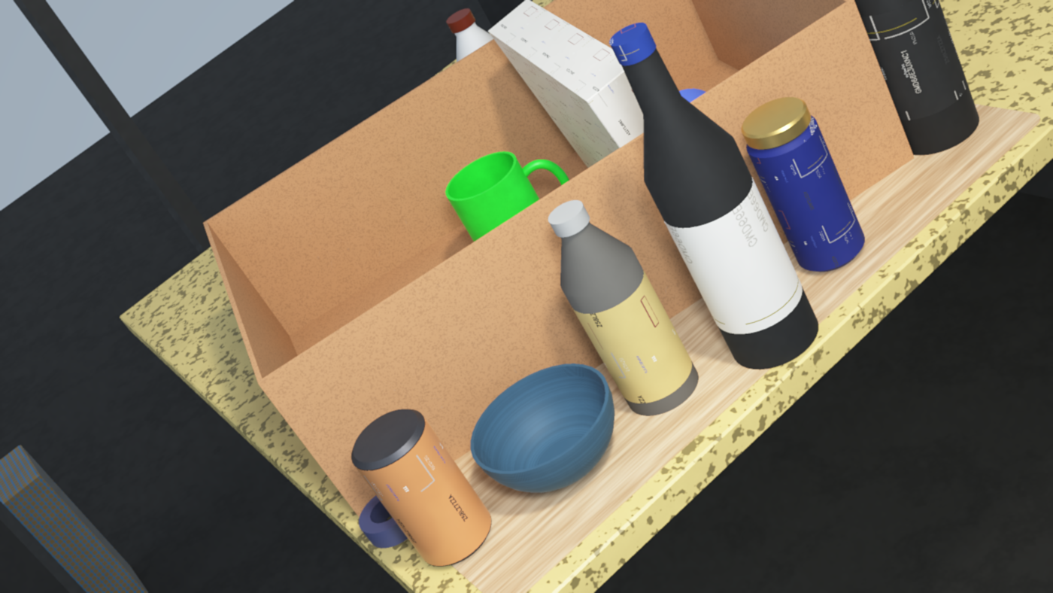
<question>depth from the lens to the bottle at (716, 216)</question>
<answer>1028 mm</answer>
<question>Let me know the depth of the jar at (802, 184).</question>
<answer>1118 mm</answer>
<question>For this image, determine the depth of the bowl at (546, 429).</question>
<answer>1165 mm</answer>
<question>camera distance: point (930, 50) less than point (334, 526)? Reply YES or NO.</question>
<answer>YES</answer>
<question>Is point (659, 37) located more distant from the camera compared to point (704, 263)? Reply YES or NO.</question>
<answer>YES</answer>
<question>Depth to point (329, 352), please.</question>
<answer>1131 mm</answer>
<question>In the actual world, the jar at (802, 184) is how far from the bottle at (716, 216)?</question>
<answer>127 mm</answer>
